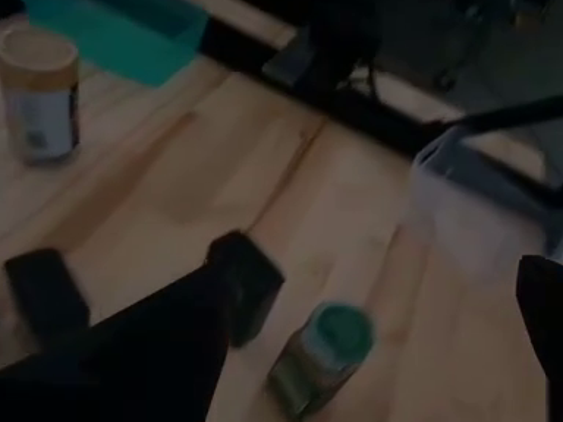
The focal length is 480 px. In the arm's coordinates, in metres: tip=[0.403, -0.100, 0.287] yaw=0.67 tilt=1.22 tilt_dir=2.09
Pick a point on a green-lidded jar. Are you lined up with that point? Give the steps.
Green-lidded jar: at (329, 346)
Going straight down, the gripper lands: below the picture
Gap right in the picture ≈ 0.053 m
Gap up in the picture ≈ 0.091 m
Picture right, in the arm's axes = (cos(yaw), sin(yaw)) = (cos(0.67), sin(0.67)) = (0.784, 0.621)
Picture up, in the arm's axes = (-sin(yaw), cos(yaw)) = (-0.621, 0.784)
Move = gap right · picture right + gap up · picture up = 0.053 · (0.784, 0.621) + 0.091 · (-0.621, 0.784) = (-0.015, 0.104) m
Target = tip + move = (0.403, -0.100) + (-0.015, 0.104) = (0.388, 0.004) m
Length of the move = √((-0.015)² + 0.104²) = 0.105 m
Lined up (within 0.02 m)? 0.105 ≥ 0.02, so no
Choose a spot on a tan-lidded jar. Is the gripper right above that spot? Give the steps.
Tan-lidded jar: at (35, 56)
Going straight down, the gripper lands: below the picture
Gap right in the picture ≈ -0.205 m
Gap up in the picture ≈ 0.291 m
Picture right, in the arm's axes = (cos(yaw), sin(yaw)) = (cos(0.67), sin(0.67)) = (0.784, 0.621)
Picture up, in the arm's axes = (-sin(yaw), cos(yaw)) = (-0.621, 0.784)
Move = gap right · picture right + gap up · picture up = -0.205 · (0.784, 0.621) + 0.291 · (-0.621, 0.784) = (-0.341, 0.101) m
Target = tip + move = (0.403, -0.100) + (-0.341, 0.101) = (0.062, 0.001) m
Length of the move = √((-0.341)² + 0.101²) = 0.356 m
Lined up (within 0.02 m)? 0.356 ≥ 0.02, so no
